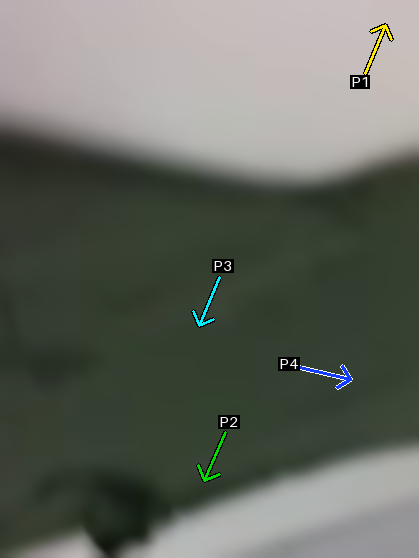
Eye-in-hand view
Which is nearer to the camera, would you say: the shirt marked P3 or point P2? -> The shirt marked P3 is closer.
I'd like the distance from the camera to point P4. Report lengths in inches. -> Estimated at 21.1 inches.
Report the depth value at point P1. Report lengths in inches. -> That's 9.3 inches.
